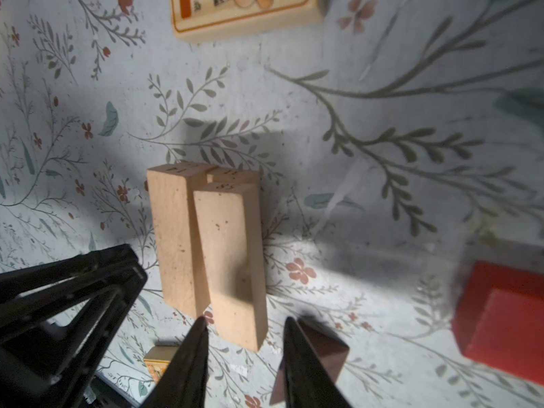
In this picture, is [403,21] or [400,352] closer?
[403,21]

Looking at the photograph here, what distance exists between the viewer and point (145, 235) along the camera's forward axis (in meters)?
0.16

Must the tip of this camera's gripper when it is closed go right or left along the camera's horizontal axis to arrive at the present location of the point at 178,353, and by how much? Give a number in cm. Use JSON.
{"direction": "left", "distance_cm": 1.8}

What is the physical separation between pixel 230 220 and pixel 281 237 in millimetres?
36

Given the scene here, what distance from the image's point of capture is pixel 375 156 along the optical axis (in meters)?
0.09

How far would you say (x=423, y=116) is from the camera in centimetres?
8.3

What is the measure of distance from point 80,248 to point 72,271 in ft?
0.38

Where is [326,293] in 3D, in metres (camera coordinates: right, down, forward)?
(0.026, 0.042, 0.119)

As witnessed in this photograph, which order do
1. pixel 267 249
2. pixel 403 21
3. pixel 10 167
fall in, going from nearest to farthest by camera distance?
pixel 403 21
pixel 267 249
pixel 10 167

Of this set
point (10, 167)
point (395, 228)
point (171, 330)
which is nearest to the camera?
point (395, 228)

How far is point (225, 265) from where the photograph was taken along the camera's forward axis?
0.329 feet

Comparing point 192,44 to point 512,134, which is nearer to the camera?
point 512,134

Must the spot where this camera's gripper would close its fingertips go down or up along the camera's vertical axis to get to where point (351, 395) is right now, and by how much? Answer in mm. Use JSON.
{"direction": "down", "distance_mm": 50}

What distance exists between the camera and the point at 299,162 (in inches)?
4.06

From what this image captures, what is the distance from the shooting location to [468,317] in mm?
89

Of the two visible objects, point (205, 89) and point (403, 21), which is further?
point (205, 89)

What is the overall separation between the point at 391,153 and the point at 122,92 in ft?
0.48

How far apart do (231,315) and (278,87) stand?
99mm

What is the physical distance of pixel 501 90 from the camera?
0.07 m

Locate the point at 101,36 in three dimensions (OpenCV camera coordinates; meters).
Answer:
(-0.100, -0.092, 0.121)

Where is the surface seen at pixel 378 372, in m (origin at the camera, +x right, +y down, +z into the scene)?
(0.052, 0.078, 0.122)

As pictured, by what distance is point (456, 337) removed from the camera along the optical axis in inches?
3.76

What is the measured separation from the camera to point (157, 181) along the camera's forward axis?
100 millimetres

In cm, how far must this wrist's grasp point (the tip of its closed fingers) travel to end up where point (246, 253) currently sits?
3.0

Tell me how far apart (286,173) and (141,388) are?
0.998ft

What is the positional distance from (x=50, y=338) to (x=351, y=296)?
164 mm

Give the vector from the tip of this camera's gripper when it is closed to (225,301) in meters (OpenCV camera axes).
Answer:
(-0.010, -0.006, 0.013)
